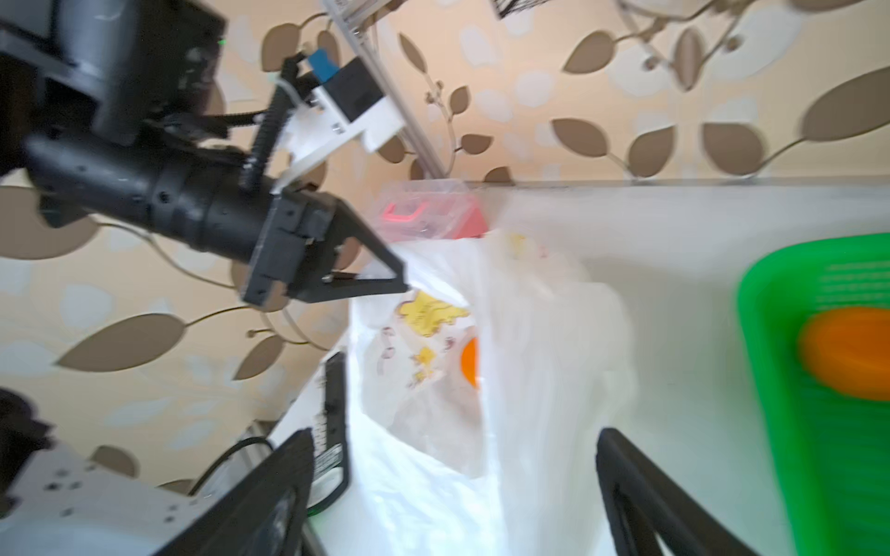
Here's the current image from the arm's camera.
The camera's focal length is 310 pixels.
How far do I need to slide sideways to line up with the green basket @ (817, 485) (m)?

0.288m right

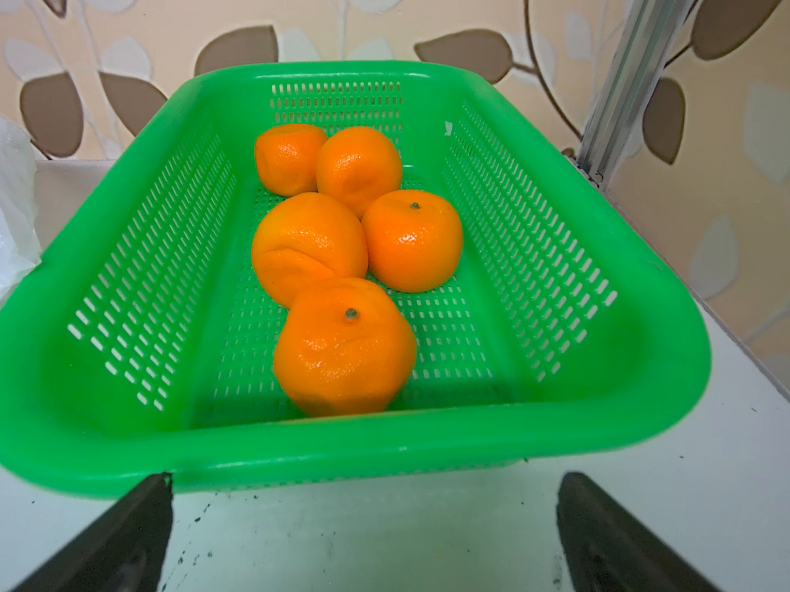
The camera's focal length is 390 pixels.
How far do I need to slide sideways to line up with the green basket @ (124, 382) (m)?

0.111m left

